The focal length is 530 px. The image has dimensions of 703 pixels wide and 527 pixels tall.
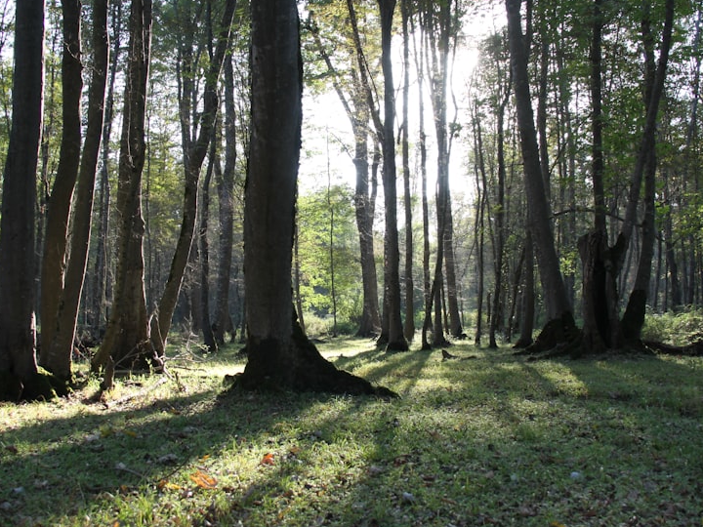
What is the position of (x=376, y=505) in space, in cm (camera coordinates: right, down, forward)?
(17, 169, 368)

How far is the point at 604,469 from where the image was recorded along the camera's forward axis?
13.9 feet

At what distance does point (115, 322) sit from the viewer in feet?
25.9

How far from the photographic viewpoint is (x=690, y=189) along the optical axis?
3367 cm

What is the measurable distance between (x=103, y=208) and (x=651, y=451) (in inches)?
924

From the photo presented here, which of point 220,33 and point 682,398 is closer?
point 682,398

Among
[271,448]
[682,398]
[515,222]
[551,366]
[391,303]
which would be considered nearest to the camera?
[271,448]

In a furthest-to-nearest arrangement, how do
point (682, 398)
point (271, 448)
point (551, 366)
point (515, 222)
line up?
point (515, 222) → point (551, 366) → point (682, 398) → point (271, 448)

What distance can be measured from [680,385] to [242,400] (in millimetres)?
6334

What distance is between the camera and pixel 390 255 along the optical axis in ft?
54.8

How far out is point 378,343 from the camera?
18818 millimetres

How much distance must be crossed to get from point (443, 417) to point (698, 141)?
24596 mm

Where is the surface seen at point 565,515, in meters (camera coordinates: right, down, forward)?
(1.41, 1.67, 3.45)

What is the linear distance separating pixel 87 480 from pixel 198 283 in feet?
66.6

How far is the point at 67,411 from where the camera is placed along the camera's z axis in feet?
22.4

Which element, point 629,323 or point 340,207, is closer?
point 629,323

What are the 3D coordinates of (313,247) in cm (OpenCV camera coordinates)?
(-240, -101, 3433)

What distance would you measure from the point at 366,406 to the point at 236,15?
13.7m

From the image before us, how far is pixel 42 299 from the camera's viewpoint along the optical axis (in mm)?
8738

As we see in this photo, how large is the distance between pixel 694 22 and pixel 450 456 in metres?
27.6

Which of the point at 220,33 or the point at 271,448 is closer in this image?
the point at 271,448

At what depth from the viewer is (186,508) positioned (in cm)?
363

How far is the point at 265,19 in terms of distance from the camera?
7.69 meters
